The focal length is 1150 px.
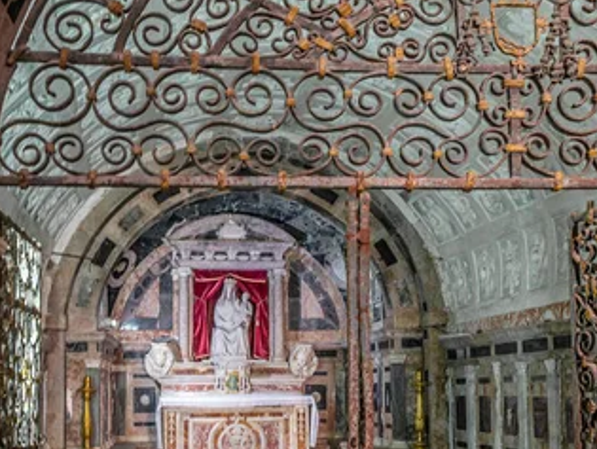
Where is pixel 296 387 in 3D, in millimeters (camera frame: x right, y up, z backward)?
(-28, -2391, -16840)

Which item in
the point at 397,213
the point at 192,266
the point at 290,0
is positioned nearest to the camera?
the point at 290,0

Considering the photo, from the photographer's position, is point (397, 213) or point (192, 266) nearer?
point (397, 213)

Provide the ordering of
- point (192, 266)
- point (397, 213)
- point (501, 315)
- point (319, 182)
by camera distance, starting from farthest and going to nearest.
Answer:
point (192, 266) > point (397, 213) > point (501, 315) > point (319, 182)

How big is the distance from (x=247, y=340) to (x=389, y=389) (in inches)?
110

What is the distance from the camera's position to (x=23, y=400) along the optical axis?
656 centimetres

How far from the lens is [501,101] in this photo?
1003 cm

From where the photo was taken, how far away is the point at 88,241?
46.1 ft

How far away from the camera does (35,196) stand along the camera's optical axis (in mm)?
11458

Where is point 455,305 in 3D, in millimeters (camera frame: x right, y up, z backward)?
(1894, -980, -13751)

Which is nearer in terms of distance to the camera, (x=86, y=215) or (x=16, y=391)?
(x=16, y=391)

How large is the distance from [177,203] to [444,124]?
5.28 m

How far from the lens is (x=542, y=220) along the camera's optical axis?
1080cm

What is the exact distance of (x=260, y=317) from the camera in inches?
685

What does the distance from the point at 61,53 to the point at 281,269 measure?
12.6 meters

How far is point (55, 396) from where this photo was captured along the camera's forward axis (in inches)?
540

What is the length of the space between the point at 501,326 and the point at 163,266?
23.0ft

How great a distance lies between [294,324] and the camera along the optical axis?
17761mm

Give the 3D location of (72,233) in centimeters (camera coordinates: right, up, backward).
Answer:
(-267, -12, -1391)

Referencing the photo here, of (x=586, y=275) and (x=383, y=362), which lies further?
(x=383, y=362)

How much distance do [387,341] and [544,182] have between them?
10.2 meters

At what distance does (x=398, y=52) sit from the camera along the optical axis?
16.8 ft

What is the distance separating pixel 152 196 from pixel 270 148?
9.82 metres
